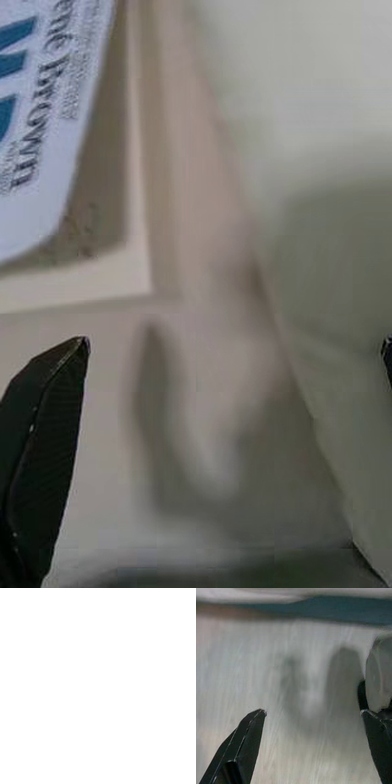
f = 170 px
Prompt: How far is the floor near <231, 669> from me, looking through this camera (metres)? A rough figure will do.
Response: 0.62

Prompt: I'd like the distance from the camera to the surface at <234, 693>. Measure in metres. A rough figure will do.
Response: 0.62

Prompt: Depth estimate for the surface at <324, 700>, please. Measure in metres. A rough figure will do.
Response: 0.55

